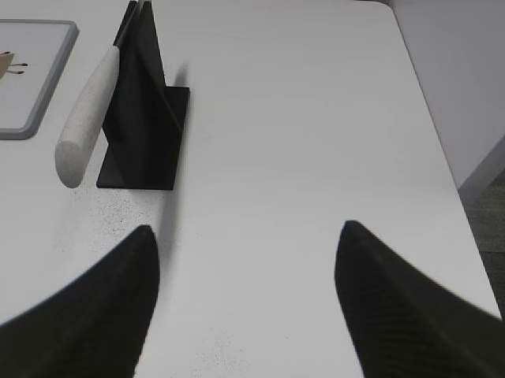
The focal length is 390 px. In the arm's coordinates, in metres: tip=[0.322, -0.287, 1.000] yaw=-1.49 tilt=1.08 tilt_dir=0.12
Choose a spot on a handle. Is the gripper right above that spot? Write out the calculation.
Handle: at (88, 118)
Spot straight below the gripper: below the picture
Offset right in the picture ≈ -0.108 m
Offset up in the picture ≈ 0.135 m
Picture right, in the arm's axes = (cos(yaw), sin(yaw)) = (cos(-1.49), sin(-1.49)) = (0.081, -0.997)
Picture up, in the arm's axes = (-sin(yaw), cos(yaw)) = (0.997, 0.081)
Move = offset right · picture right + offset up · picture up = -0.108 · (0.081, -0.997) + 0.135 · (0.997, 0.081) = (0.126, 0.119) m
Target = tip + move = (0.322, -0.287) + (0.126, 0.119) = (0.448, -0.168) m
Distance to move = √(0.126² + 0.119²) = 0.173 m
Lined up (within 0.02 m)? 0.173 ≥ 0.02, so no
